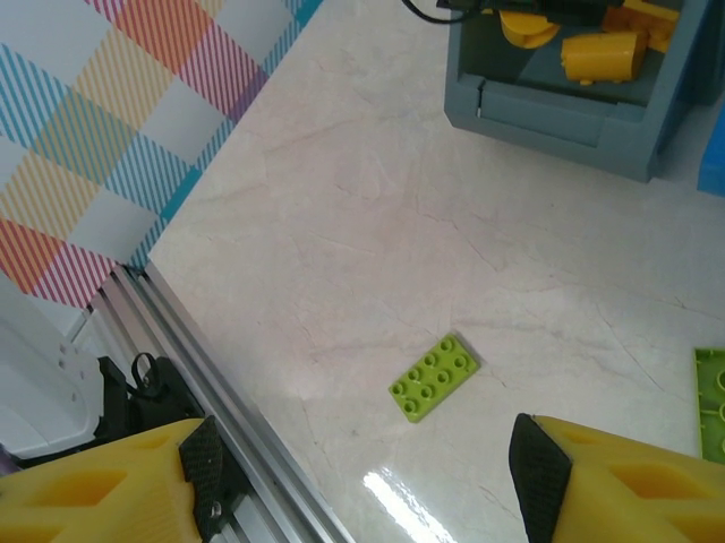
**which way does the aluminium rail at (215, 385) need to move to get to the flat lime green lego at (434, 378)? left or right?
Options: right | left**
right

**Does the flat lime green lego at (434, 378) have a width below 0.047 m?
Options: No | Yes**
Yes

